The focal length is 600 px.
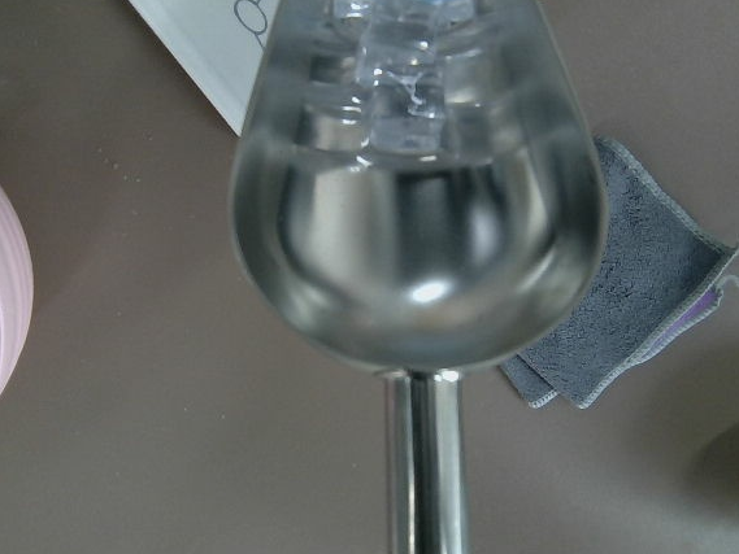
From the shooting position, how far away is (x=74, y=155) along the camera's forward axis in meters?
0.323

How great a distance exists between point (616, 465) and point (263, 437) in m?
0.229

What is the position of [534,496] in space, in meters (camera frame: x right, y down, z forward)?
(0.109, 0.145, 0.397)

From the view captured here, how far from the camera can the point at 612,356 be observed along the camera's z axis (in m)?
0.358

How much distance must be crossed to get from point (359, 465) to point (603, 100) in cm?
26.1

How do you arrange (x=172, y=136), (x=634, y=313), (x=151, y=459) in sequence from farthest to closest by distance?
1. (x=151, y=459)
2. (x=634, y=313)
3. (x=172, y=136)

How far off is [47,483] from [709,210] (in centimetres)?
43.5

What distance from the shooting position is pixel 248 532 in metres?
0.396

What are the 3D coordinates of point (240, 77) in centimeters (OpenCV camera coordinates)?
(-6.7, -10.4, 31.2)

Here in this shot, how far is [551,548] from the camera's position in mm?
409

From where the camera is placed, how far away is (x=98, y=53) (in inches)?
12.15

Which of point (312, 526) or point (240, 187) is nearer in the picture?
point (240, 187)

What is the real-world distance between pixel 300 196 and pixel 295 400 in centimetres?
23.7

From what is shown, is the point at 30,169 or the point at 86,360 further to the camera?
the point at 86,360

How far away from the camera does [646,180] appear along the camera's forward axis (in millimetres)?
332

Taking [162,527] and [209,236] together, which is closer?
[209,236]

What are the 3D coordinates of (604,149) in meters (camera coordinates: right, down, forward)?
(0.129, -0.070, 0.328)

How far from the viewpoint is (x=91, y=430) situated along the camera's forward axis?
371 mm

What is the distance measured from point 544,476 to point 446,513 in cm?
31.7

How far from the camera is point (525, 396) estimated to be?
0.369 m

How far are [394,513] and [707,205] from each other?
0.315 m

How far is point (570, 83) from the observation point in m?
0.318

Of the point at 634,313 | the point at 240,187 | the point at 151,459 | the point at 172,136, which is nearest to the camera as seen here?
the point at 240,187
